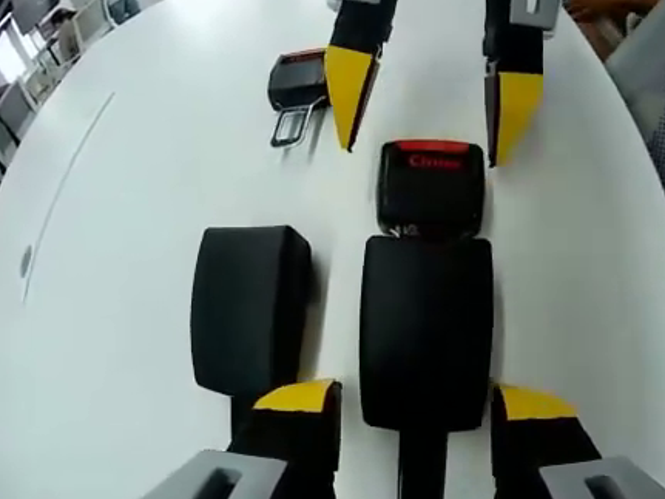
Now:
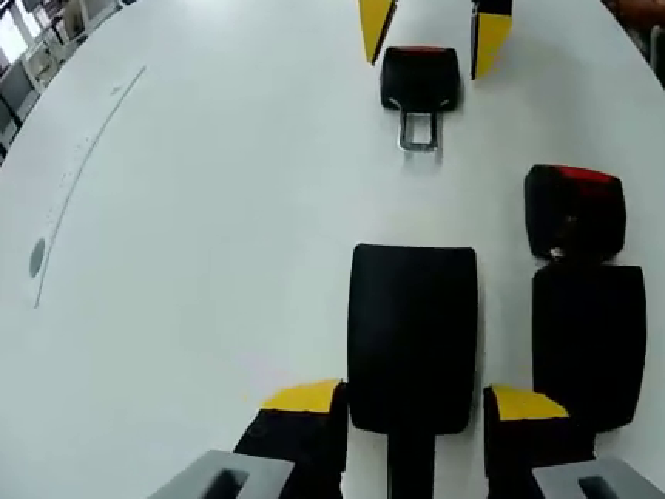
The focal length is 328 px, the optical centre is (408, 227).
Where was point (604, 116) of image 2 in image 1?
hidden
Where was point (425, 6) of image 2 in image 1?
hidden
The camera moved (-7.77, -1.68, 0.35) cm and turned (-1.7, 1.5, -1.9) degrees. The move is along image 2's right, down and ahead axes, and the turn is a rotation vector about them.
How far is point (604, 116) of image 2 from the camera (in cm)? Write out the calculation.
Match in image 1: hidden, so can't triangulate
Estimated depth: about 20.3 cm
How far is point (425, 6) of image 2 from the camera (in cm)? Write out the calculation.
Match in image 1: hidden, so can't triangulate
Estimated depth: about 26.1 cm
